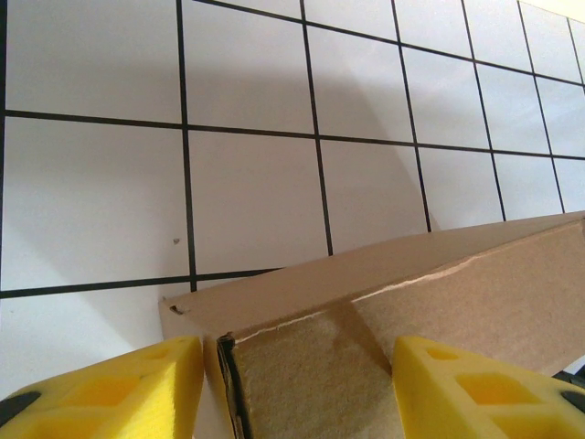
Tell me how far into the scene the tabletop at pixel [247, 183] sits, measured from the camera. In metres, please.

about 0.251 m

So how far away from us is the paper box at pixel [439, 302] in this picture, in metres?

about 0.101 m

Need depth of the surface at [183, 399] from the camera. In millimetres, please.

about 80 mm

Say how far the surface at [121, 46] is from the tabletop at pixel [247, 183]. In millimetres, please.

about 120 mm

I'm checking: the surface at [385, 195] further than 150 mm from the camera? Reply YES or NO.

YES

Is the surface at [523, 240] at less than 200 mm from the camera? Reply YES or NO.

YES

